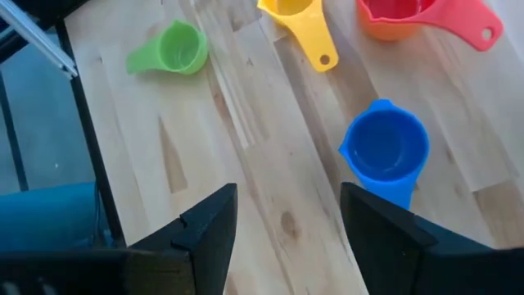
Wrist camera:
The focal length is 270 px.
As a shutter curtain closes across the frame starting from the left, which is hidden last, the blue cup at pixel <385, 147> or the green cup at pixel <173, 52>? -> the blue cup
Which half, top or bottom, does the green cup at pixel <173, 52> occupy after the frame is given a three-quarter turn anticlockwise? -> top
